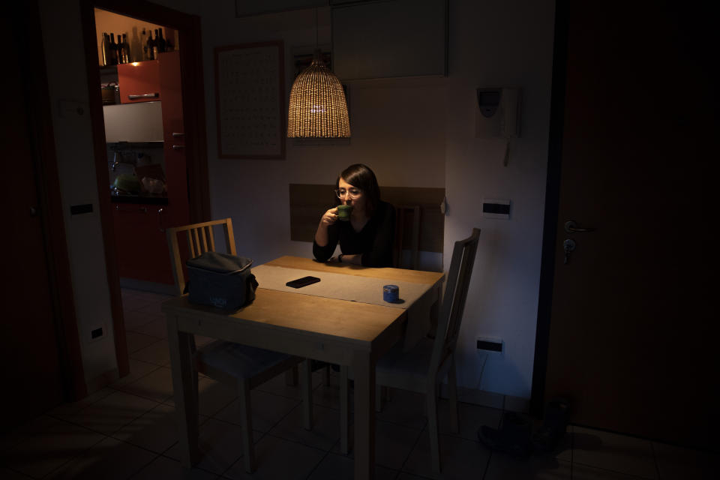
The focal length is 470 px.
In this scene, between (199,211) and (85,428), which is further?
(199,211)

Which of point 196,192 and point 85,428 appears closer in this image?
point 85,428

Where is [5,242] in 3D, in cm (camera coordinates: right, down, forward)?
(-159, 1, 209)

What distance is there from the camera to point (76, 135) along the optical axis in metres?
2.33

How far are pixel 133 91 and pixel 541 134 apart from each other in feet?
11.2

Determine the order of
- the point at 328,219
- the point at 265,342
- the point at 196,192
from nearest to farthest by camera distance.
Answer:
1. the point at 265,342
2. the point at 328,219
3. the point at 196,192

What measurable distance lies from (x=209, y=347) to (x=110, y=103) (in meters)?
3.27

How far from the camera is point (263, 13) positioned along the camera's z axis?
8.29 ft

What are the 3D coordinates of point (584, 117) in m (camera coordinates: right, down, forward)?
(0.97, -0.53, 2.01)

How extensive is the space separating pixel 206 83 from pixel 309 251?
1.31 m

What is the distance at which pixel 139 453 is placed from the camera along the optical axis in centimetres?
199

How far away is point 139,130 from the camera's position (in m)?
4.12

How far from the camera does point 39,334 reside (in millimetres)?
2256

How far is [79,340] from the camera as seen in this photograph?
2.41 meters

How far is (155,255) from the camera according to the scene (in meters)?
3.97

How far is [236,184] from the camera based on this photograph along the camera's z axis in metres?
3.16

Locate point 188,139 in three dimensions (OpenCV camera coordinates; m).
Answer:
(-1.15, -0.67, 3.15)

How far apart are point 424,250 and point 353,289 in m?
0.78

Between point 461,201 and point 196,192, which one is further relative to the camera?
point 196,192

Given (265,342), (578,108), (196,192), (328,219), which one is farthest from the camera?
(196,192)

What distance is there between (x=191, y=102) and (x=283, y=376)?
73.5 inches

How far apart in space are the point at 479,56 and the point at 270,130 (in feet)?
4.53

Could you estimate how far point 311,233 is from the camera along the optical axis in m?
2.95
